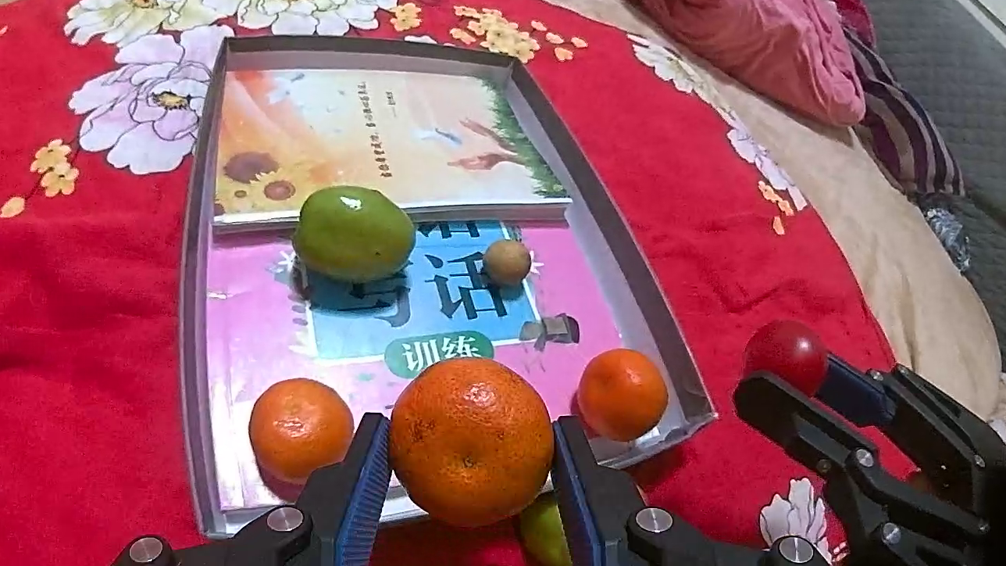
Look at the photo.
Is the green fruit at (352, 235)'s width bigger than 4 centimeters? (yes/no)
Yes.
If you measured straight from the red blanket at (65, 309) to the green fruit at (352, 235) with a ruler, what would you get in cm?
14.7 centimeters.
